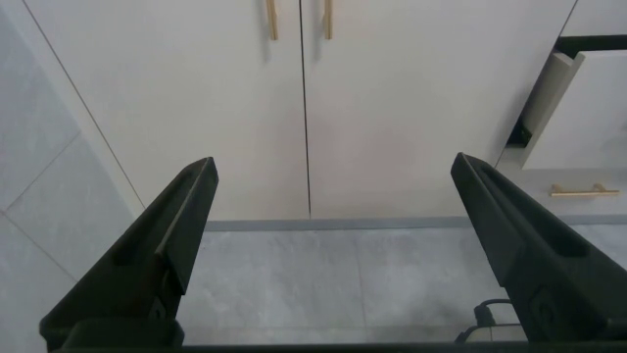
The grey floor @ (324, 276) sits 797 millimetres from the camera.
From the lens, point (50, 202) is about 532 millimetres away.
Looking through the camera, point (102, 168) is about 660 millimetres away.
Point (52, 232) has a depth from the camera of 533 millimetres.
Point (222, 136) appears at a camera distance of 620 millimetres.
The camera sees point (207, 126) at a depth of 601 millimetres.
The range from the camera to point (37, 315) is 501 millimetres.
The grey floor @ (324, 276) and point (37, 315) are 564 millimetres apart.
